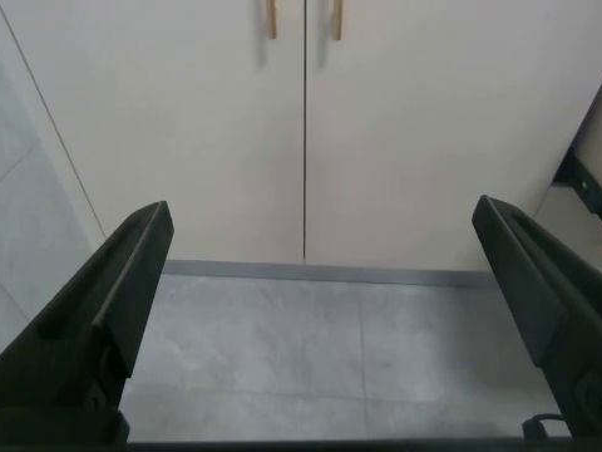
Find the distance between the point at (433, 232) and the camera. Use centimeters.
approximately 82.6 centimeters
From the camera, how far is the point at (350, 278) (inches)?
approximately 39.9 inches
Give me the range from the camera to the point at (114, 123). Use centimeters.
approximately 67.7 centimeters
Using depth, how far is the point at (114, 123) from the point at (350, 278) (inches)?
approximately 24.6 inches
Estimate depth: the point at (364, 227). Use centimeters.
approximately 82.4 centimeters
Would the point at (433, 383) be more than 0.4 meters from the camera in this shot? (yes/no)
yes
